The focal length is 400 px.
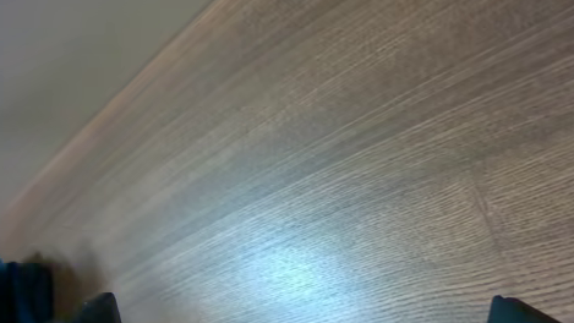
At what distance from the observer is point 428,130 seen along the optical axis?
278 millimetres

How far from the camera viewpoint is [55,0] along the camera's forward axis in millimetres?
395

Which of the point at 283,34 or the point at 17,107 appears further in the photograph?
the point at 17,107

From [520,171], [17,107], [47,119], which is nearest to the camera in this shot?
[520,171]

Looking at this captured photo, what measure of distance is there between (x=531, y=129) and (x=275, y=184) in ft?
0.679

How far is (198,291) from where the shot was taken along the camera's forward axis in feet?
1.325

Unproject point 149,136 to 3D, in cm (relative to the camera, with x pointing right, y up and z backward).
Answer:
(-16.4, 3.0, -49.1)

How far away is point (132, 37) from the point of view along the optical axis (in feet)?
1.532

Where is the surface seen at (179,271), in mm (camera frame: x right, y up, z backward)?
(-113, -116, -427)

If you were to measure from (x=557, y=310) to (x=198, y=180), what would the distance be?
331mm

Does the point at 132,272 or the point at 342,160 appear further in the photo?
the point at 132,272

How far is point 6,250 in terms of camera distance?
723mm

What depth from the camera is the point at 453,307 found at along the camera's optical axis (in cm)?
25.2

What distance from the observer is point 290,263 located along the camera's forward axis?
338mm

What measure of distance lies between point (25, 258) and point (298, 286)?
554mm

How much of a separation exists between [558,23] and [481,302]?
0.594 feet

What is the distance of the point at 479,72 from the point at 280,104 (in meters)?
0.172

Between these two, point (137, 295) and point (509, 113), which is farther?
point (137, 295)

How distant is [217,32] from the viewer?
1.429 ft

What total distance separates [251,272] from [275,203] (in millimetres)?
68

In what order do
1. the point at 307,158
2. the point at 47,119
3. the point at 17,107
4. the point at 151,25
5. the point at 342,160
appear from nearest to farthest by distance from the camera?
the point at 342,160
the point at 307,158
the point at 151,25
the point at 17,107
the point at 47,119

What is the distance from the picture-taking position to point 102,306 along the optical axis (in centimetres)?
8.8

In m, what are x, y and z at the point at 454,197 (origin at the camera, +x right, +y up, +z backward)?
(0.114, -0.024, -0.261)
